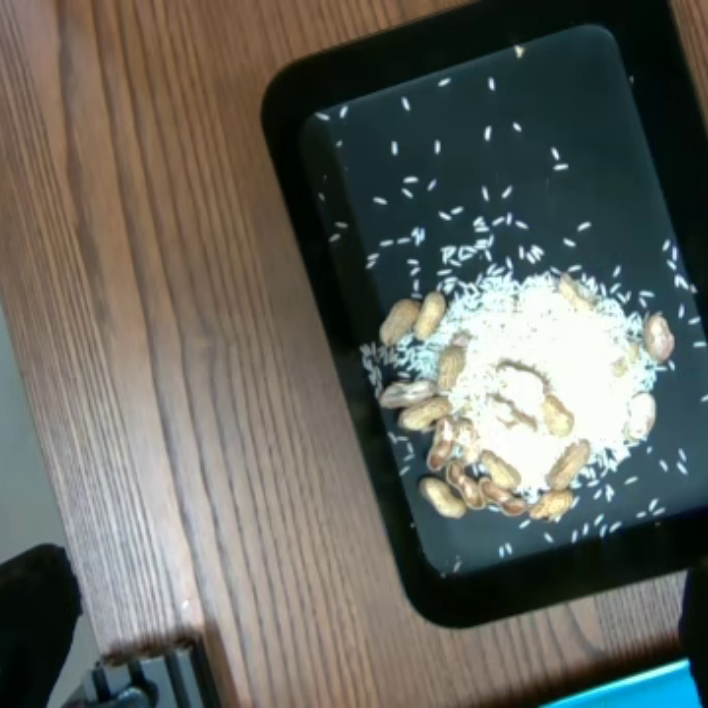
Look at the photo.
In my own camera frame, to point at the black tray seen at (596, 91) I have to go up.
With respect to the fingers, the black tray is located on the right.
Measured along the approach axis, the fingertips are short of the black tray by 272 millimetres.
